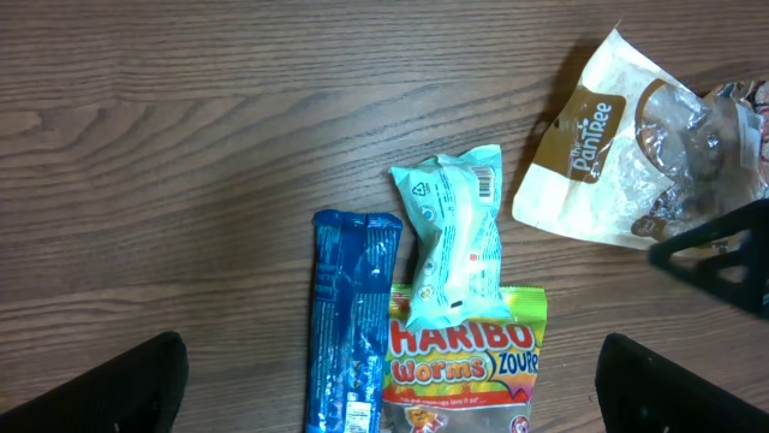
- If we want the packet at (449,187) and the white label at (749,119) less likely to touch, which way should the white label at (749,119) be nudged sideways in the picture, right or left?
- Right.
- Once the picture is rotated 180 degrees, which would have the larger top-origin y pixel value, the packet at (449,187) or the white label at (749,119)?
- The white label.
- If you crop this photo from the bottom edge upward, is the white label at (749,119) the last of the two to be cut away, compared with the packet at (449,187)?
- Yes.
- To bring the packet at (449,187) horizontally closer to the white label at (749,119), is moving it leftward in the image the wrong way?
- Yes.
